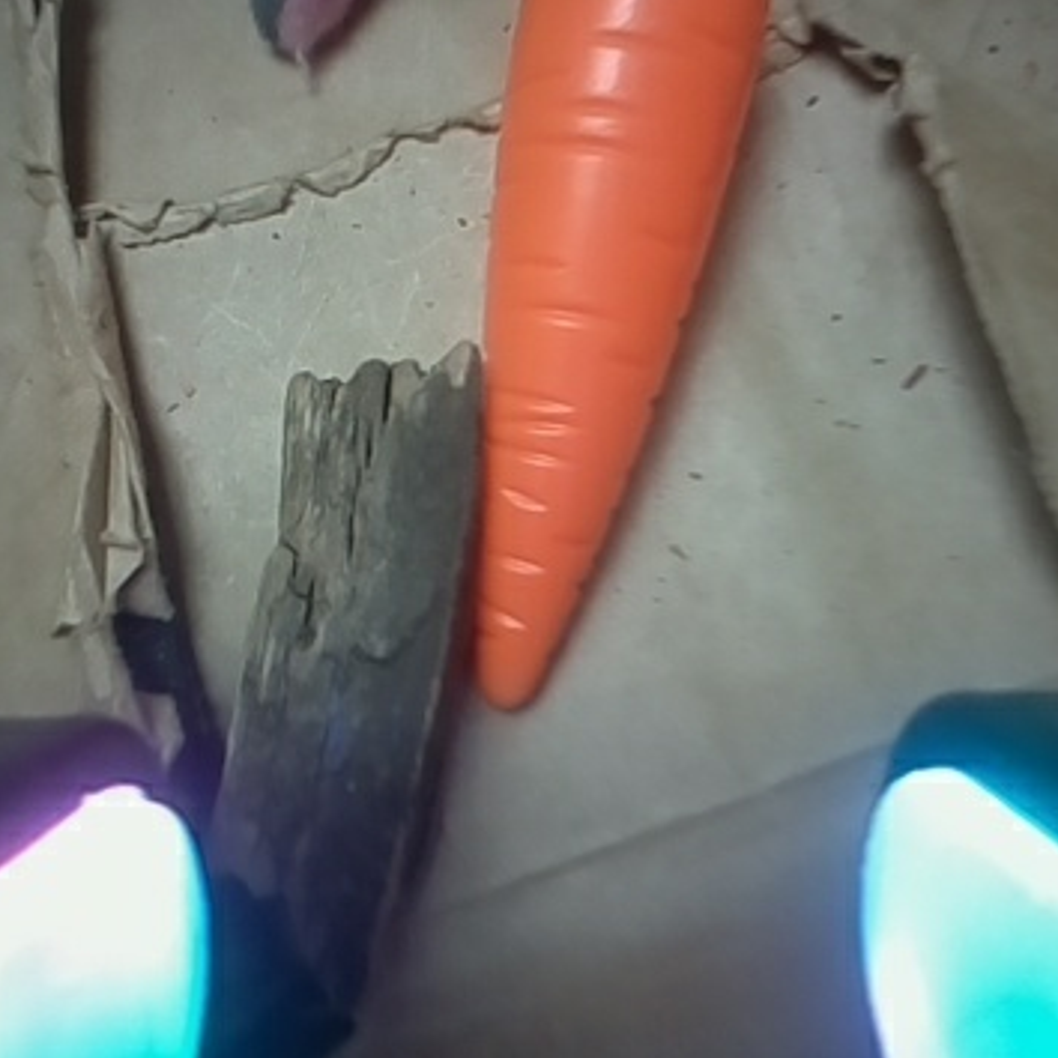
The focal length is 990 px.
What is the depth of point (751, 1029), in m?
0.105
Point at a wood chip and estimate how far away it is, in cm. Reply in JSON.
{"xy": [357, 653], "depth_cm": 10.8}
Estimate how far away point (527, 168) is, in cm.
10.7
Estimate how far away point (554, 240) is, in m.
0.106
